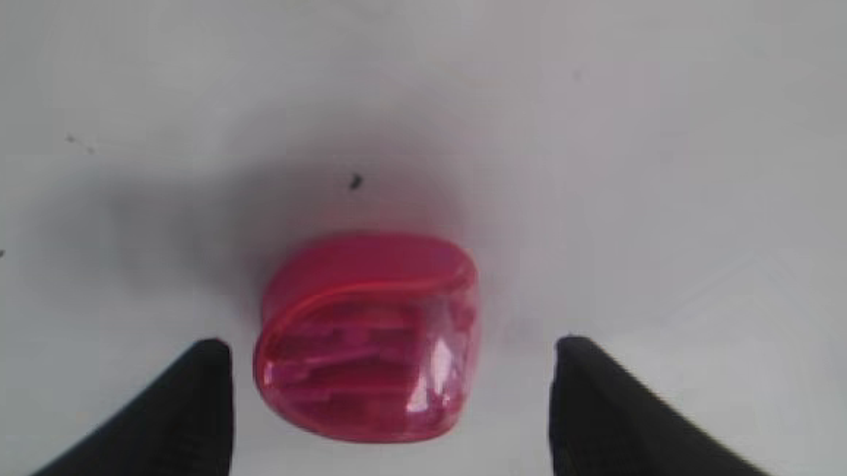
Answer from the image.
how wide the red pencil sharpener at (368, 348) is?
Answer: 3.8cm
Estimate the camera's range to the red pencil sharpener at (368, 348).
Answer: 12.3cm
